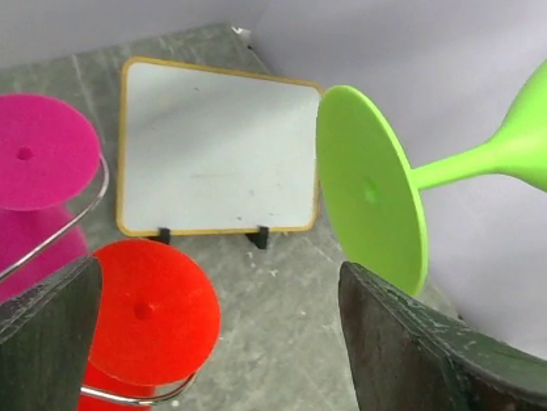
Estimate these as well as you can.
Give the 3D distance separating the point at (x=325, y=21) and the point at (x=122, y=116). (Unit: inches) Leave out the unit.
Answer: 17.4
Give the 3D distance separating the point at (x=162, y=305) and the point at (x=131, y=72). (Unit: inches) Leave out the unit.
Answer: 16.0
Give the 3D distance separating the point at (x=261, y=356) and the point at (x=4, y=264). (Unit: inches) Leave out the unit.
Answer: 16.2
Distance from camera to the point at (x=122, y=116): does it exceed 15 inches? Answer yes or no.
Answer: Yes
